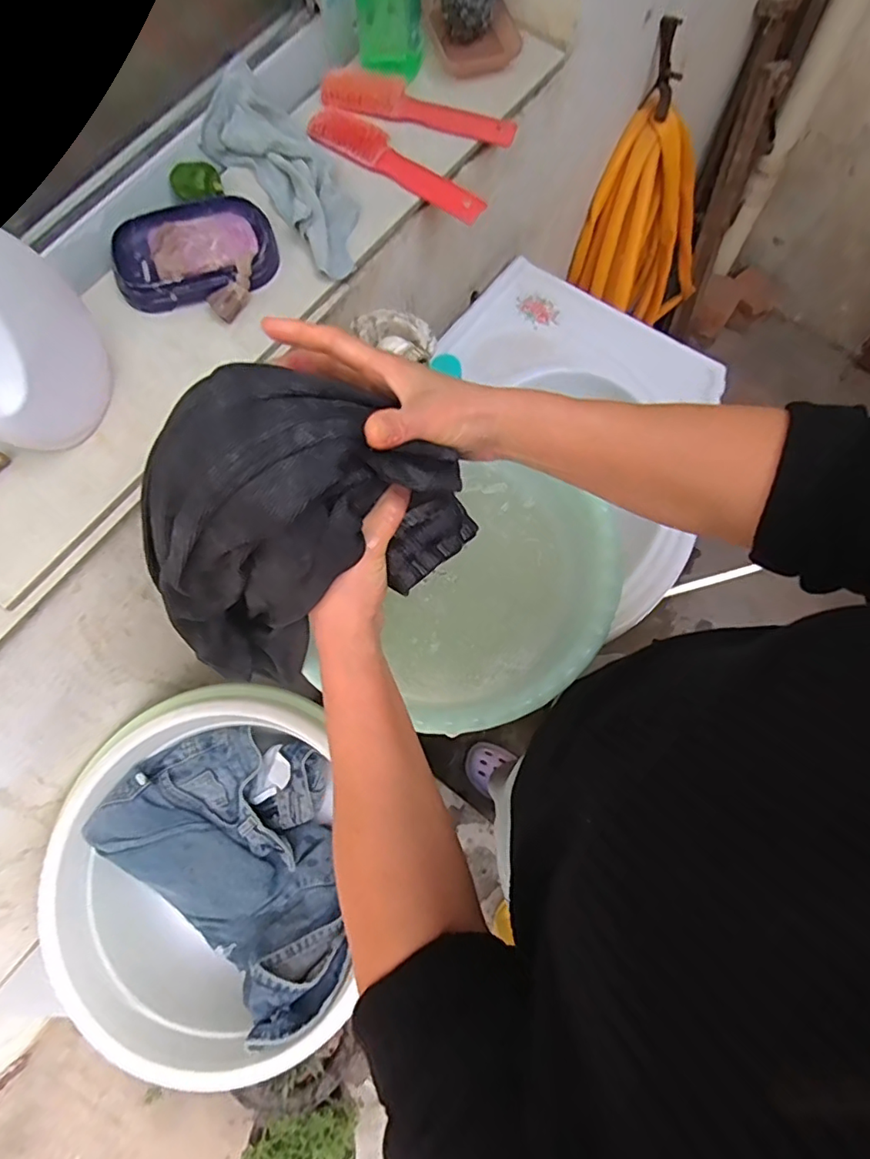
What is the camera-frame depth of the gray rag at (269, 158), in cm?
53.6
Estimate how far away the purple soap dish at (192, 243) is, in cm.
52.2
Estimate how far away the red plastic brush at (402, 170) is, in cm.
56.4
